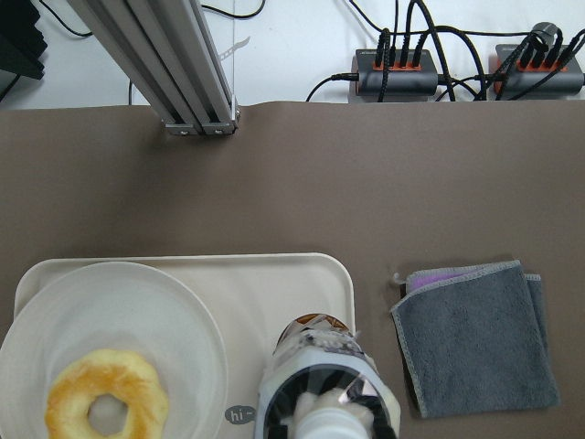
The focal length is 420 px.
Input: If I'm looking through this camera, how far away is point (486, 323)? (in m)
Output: 0.380
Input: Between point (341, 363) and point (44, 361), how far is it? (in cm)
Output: 31.2
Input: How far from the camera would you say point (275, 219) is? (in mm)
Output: 404
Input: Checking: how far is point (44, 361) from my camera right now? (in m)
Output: 0.379
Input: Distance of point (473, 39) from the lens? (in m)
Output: 0.534
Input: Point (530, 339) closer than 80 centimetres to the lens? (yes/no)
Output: Yes.
